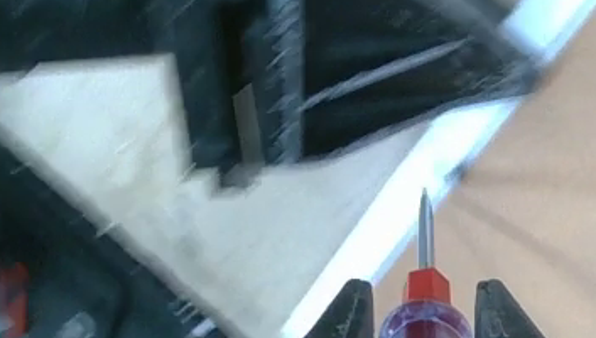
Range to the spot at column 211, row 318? Around 337 mm
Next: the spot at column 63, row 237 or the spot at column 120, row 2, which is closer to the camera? The spot at column 120, row 2
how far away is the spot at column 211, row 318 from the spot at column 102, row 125 Around 99 mm
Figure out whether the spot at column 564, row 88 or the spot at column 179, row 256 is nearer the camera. The spot at column 564, row 88
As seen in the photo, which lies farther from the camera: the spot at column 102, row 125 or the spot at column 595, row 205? The spot at column 102, row 125
